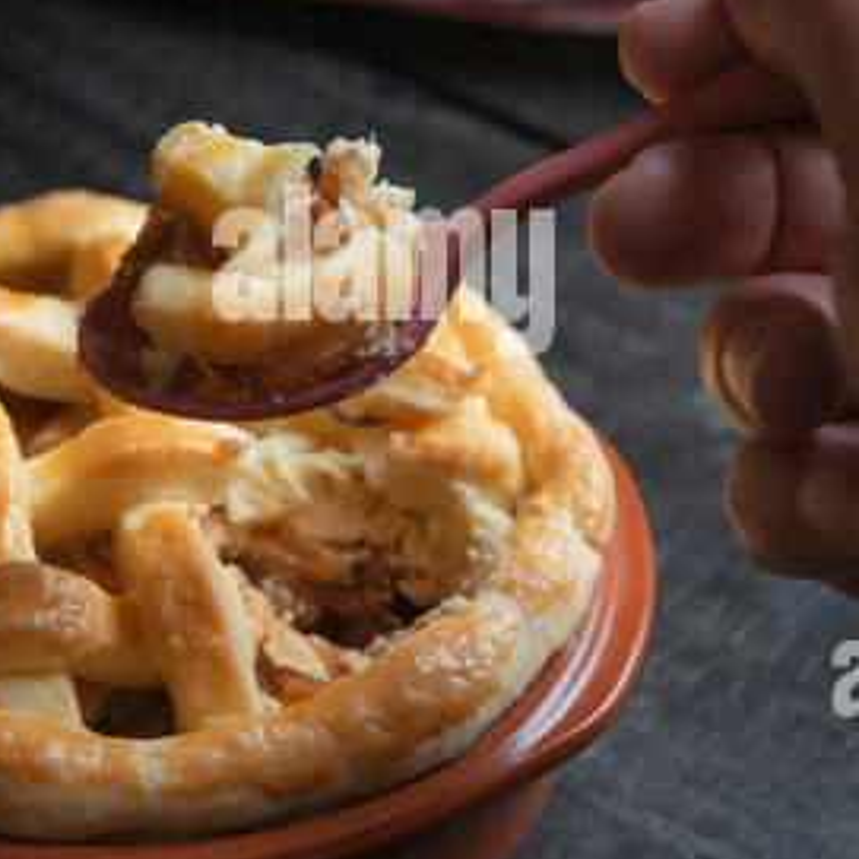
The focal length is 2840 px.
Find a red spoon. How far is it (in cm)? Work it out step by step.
Location: (442, 251)
Opposite edges: (125, 397), (790, 87)
Apparent size = sqrt((790 - 125)**2 + (397 - 87)**2) = 734 px
Real size ~ 8.7 cm
Distance = focal length * real size / apparent size = 2840 * 8.7 / 734 = 33.7 cm
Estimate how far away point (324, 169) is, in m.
0.33
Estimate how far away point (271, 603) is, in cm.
36.7
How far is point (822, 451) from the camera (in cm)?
33.3
